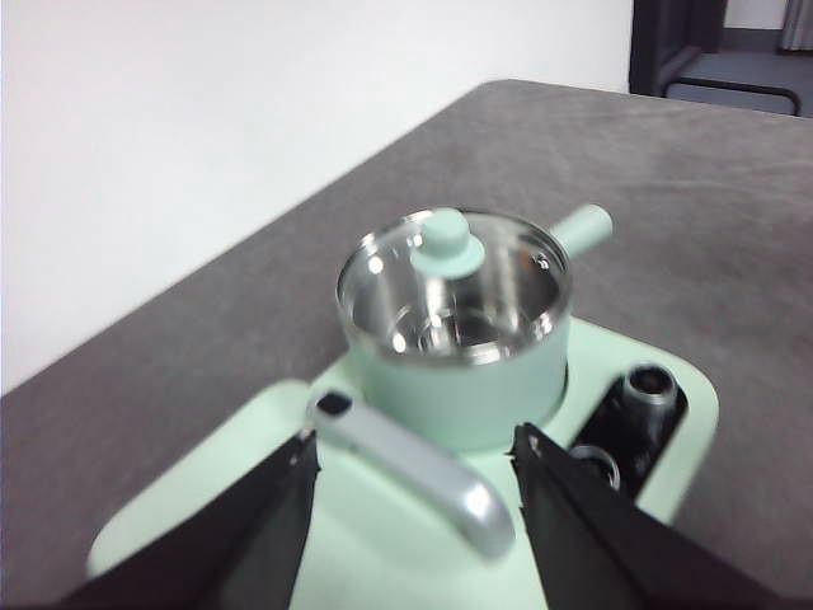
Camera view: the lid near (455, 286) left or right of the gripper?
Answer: right
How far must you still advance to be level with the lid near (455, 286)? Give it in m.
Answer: 0.248 metres
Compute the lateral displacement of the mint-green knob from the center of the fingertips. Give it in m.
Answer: 0.020 metres right
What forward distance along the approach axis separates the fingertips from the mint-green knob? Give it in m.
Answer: 0.245 metres
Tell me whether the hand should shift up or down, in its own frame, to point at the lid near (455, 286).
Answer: down
